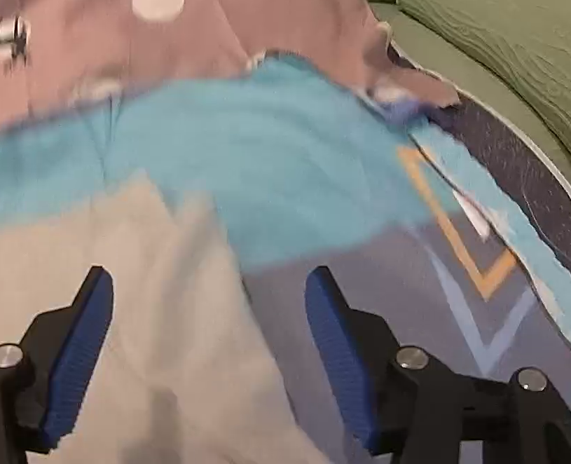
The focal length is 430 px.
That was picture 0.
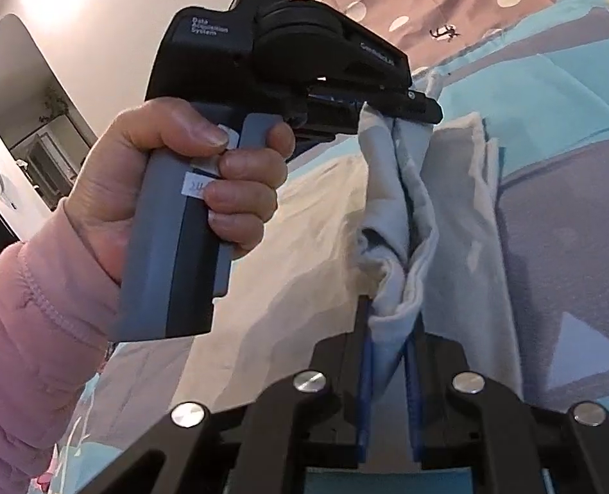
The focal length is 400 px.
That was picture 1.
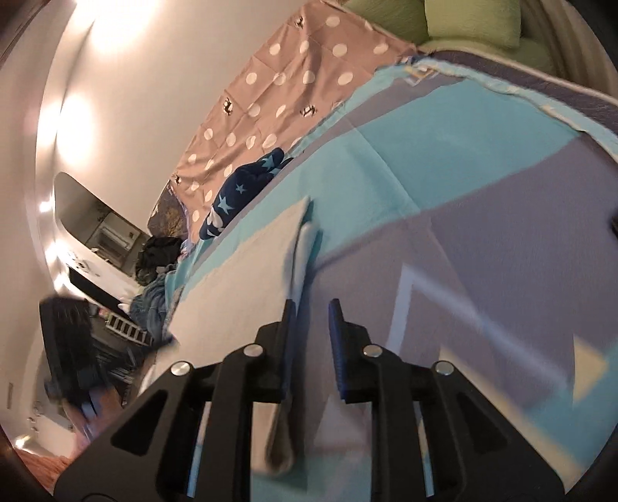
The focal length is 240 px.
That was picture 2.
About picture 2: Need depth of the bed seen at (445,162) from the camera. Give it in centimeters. 20.1 cm
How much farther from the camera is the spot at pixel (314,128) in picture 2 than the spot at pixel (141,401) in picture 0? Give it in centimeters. 56.8 cm
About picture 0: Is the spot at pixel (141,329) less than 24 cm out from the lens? yep
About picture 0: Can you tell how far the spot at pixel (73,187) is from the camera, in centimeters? 28.9 cm
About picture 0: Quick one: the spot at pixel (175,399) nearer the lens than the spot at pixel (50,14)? yep
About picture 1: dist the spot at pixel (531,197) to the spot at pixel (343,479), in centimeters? 17.8 cm
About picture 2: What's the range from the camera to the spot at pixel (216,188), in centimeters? 115.3 cm
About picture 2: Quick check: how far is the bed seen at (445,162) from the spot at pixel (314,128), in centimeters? 62.3 cm
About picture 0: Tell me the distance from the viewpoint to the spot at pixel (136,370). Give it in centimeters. 17.0 cm
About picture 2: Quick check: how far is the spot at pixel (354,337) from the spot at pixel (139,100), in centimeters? 180.9 cm
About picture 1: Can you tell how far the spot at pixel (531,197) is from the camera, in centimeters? 19.5 cm
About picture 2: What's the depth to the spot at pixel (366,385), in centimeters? 6.7 cm
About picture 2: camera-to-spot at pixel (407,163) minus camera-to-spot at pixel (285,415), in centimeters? 9.1 cm
